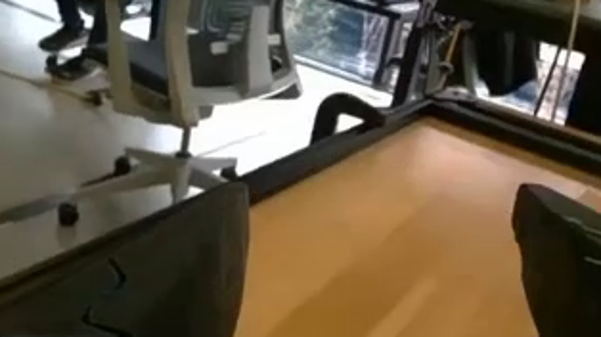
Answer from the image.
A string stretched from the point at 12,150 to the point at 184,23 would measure 3.8 ft.
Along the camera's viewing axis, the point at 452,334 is 1.3 ft out.
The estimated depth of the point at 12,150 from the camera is 7.8 ft.
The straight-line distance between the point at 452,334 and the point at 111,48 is 4.8 ft.
